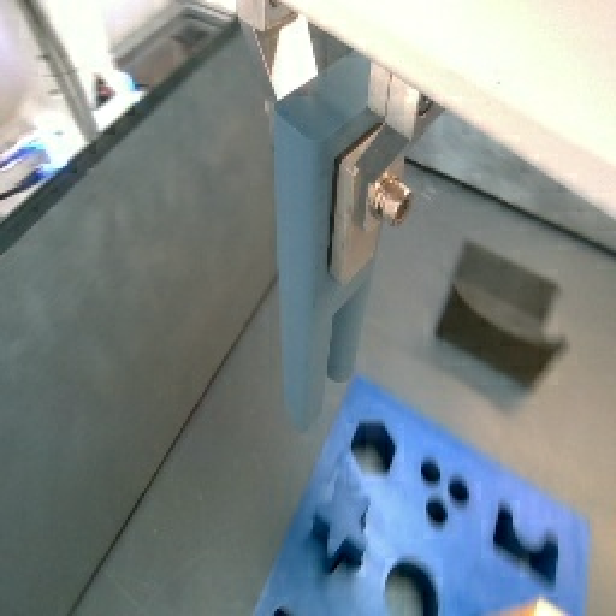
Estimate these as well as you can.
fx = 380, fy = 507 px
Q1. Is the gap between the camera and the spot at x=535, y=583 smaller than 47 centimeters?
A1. yes

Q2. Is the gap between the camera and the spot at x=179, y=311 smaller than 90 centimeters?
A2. yes

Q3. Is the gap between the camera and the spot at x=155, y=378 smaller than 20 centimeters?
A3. no

